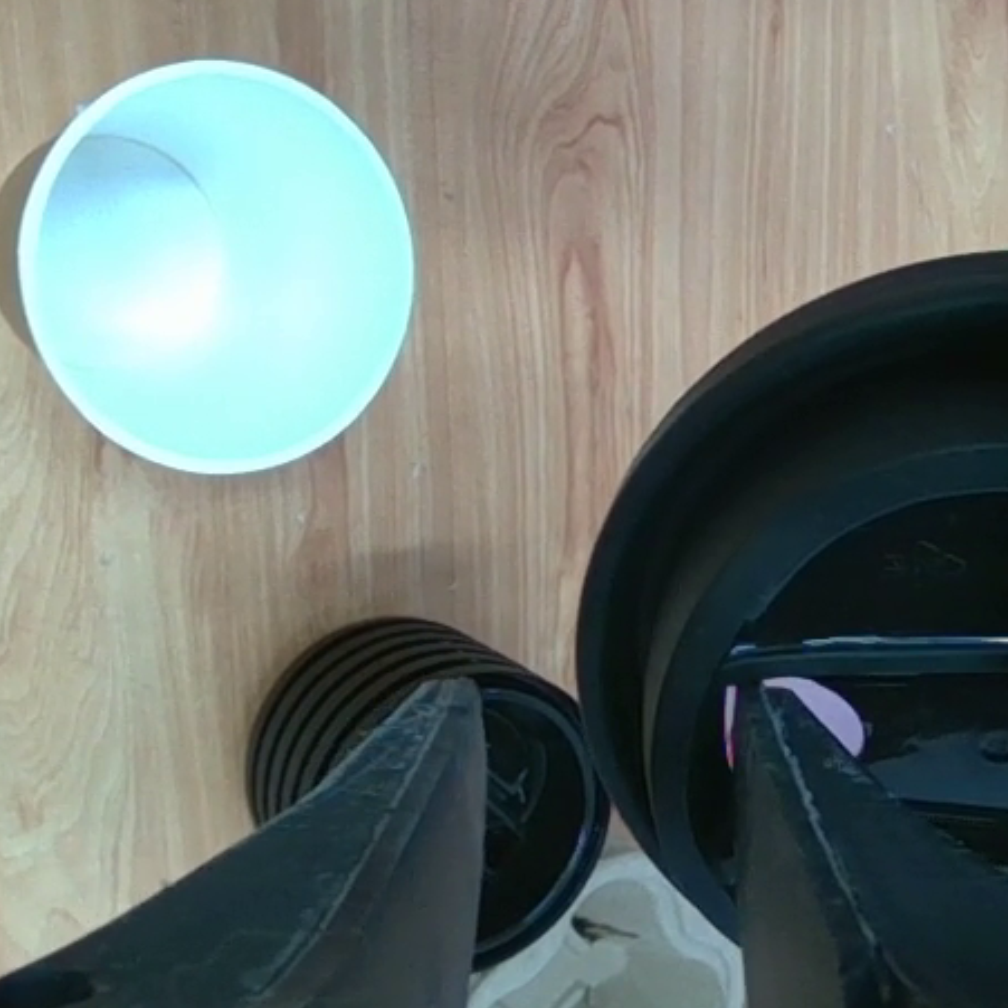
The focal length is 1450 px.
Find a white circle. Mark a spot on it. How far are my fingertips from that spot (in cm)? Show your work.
Where the fingertips would meet: pixel (599, 708), depth ≈ 14.9 cm
White circle: pixel (211, 226), depth ≈ 38.3 cm
Ahead = object depth − fingertip depth = 38.3 − 14.9 = 23.4 cm
Right of the fingertips ≈ -10.4 cm
Down from the fingertips ≈ -10.1 cm
Distance = √(ahead² + right² + down²) = √(23.4² + (-10.4)² + (-10.1)²) = 27.5 cm
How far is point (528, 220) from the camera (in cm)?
45.9
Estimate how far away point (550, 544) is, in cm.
48.9
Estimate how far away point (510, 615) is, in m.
0.485
